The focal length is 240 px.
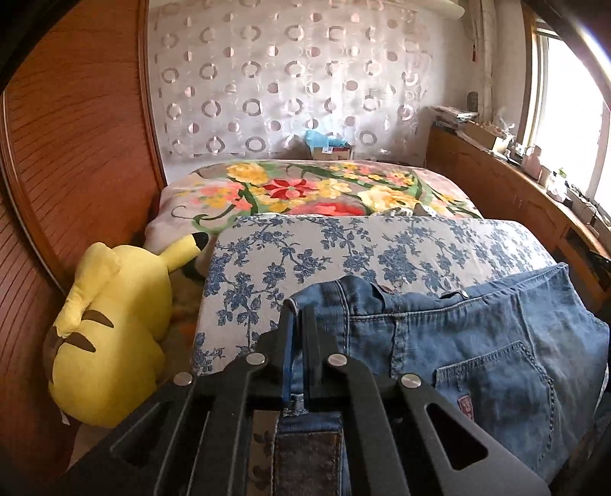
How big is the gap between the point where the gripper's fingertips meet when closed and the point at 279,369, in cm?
5.9

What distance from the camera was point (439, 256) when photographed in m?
0.30

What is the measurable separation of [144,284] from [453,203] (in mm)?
1277

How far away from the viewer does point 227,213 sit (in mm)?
763

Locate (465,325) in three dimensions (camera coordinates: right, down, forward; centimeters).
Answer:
(14.6, 6.1, 16.7)

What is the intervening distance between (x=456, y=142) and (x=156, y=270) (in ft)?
7.05

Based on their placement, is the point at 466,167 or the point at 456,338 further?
the point at 466,167

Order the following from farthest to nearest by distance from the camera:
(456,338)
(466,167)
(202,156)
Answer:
1. (202,156)
2. (466,167)
3. (456,338)

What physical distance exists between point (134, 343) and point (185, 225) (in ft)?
1.42

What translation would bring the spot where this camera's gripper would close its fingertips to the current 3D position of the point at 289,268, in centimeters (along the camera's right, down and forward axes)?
(-1.3, -2.1, 14.3)

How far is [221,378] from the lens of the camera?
0.07 m

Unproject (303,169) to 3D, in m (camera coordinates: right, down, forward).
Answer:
(0.011, -0.447, 1.152)

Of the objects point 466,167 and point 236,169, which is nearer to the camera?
point 236,169

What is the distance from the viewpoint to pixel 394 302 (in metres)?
0.18

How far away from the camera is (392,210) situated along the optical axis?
0.82 m

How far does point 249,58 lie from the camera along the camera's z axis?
1.27 m

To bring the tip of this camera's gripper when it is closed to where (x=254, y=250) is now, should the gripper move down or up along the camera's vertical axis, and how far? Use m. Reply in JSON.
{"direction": "up", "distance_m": 0.042}

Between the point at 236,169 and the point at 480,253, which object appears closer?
the point at 480,253

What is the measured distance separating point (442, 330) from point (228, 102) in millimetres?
1953

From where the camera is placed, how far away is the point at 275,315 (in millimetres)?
227

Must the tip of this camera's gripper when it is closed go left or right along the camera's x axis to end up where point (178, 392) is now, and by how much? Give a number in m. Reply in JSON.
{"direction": "left", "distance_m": 0.037}

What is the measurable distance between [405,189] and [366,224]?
2.908ft

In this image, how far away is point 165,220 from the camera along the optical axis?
0.67 m

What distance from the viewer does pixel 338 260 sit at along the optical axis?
0.29 m

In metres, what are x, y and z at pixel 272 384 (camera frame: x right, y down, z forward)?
(-0.009, 0.042, 0.069)

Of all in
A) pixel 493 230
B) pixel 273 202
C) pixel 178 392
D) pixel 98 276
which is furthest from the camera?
pixel 273 202

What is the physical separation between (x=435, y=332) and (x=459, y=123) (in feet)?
6.94
